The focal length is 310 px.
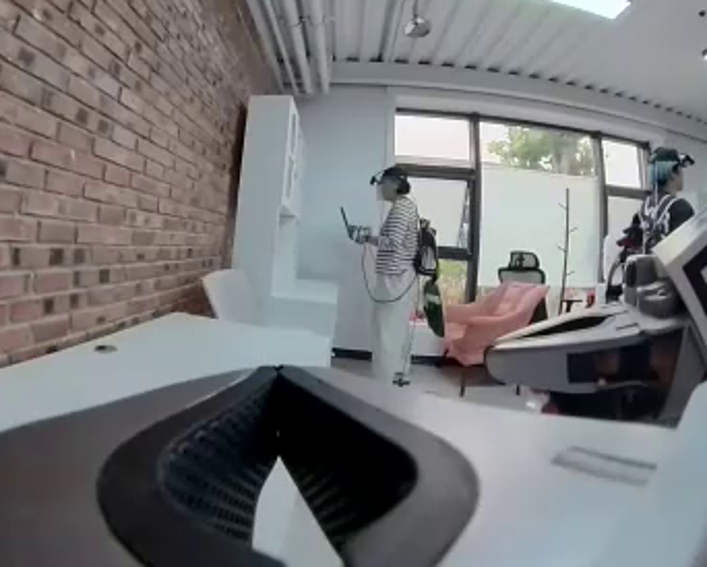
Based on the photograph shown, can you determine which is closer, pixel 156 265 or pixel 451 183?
pixel 156 265

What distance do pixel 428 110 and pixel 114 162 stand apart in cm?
344.0

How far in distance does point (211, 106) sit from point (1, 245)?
1.168m

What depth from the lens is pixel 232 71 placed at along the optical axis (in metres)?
1.380

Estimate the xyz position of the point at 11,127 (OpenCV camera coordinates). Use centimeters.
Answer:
(-64.4, -27.4, 32.5)

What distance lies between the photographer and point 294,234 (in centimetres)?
241.4

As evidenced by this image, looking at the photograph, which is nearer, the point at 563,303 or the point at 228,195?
the point at 228,195

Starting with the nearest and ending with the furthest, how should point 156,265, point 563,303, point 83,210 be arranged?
point 83,210 → point 156,265 → point 563,303

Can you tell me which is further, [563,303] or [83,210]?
[563,303]

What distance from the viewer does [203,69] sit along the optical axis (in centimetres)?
105.7

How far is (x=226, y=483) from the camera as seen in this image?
81 millimetres

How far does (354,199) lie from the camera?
2.993 meters

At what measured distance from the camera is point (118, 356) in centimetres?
63.9

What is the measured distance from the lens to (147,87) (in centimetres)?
72.4

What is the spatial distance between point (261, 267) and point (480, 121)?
10.482ft

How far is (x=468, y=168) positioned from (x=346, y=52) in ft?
6.018

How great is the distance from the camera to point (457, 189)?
11.332 ft

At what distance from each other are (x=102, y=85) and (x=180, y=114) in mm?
456

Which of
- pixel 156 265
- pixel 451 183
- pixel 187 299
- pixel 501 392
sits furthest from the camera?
pixel 451 183

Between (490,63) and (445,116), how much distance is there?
0.773 metres

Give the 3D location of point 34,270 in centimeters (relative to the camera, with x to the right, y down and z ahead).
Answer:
(-67.8, 0.4, 46.5)

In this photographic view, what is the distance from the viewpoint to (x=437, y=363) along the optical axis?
327.3 centimetres

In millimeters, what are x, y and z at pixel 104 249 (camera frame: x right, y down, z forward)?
(-683, -71, 694)
